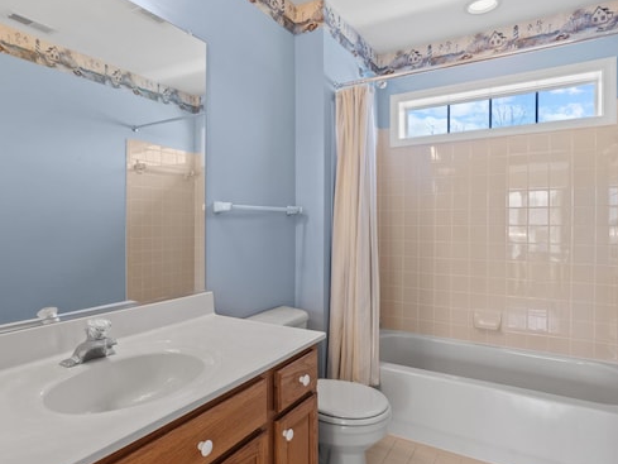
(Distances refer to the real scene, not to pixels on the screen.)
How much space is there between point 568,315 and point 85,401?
2657 millimetres

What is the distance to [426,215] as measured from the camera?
289cm

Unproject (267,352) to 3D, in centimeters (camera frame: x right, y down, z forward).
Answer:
(-13, 38, 124)

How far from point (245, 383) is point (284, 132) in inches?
62.0

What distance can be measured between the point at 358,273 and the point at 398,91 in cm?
158

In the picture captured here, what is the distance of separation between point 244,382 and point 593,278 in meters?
2.34

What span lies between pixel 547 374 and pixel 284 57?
2.52m

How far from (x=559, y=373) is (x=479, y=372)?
17.7 inches

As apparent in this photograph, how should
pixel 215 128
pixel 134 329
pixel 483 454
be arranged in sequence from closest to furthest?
1. pixel 134 329
2. pixel 215 128
3. pixel 483 454

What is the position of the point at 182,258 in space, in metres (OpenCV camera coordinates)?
(-0.54, 0.11, 1.63)

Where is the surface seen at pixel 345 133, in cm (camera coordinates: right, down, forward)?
(21, -59, 231)

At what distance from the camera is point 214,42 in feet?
5.80

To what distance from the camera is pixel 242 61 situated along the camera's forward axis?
1.93 metres

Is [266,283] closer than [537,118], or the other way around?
[266,283]

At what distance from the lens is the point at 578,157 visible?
244 cm

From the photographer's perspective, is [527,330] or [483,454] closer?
[483,454]

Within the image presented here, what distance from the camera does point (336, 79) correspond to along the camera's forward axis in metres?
2.42

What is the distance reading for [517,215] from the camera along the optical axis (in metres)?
2.60

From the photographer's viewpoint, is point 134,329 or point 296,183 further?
point 296,183

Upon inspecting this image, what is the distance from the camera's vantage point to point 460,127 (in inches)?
112

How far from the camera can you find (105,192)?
1.32 meters

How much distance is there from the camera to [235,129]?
1.90m

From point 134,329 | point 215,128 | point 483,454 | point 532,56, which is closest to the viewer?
point 134,329
